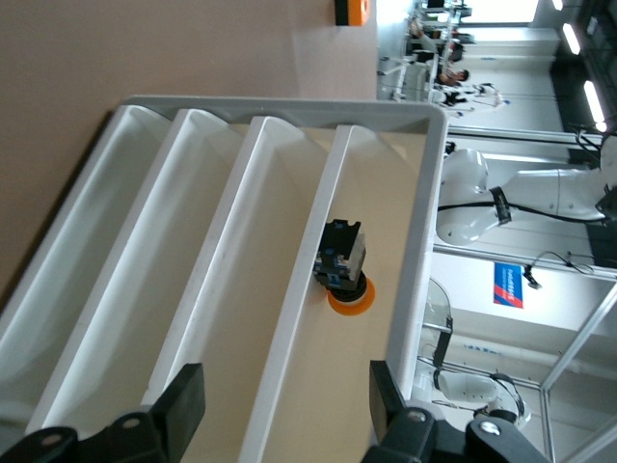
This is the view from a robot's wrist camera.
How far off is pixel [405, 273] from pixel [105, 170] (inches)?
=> Approx. 10.2 in.
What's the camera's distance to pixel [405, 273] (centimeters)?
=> Approx. 21.1 cm.
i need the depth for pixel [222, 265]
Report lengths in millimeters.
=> Approx. 260 mm.
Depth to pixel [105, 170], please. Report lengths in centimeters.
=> Approx. 31.3 cm.
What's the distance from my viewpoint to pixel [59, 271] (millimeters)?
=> Approx. 287 mm.
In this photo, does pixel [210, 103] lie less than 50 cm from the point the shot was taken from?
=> Yes.
